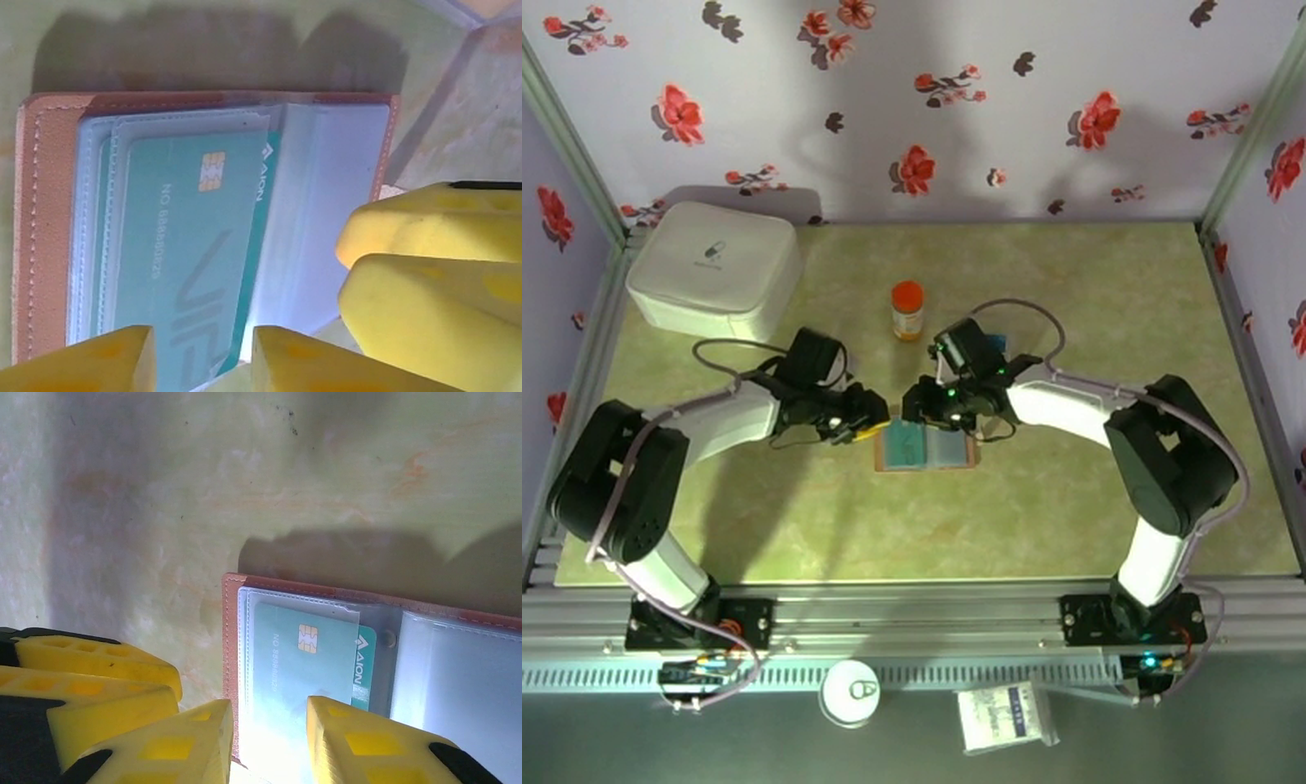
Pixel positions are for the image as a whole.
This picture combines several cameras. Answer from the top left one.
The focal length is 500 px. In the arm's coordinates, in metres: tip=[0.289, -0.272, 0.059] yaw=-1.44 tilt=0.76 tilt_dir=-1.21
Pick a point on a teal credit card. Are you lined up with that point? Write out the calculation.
Teal credit card: at (178, 240)
Where the gripper would land if it went straight down: (103, 248)
Offset right in the picture ≈ 0.024 m
Offset up in the picture ≈ -0.005 m
Picture right, in the arm's axes = (cos(yaw), sin(yaw)) = (cos(-1.44), sin(-1.44)) = (0.130, -0.991)
Picture up, in the arm's axes = (-sin(yaw), cos(yaw)) = (0.991, 0.130)
Move = offset right × picture right + offset up × picture up = 0.024 × (0.130, -0.991) + (-0.005) × (0.991, 0.130) = (-0.002, -0.024) m
Goal = tip + move = (0.289, -0.272) + (-0.002, -0.024) = (0.287, -0.296) m
Length of the move = √((-0.002)² + (-0.024)²) = 0.024 m
Lined up (within 0.02 m)? 0.024 ≥ 0.02, so no
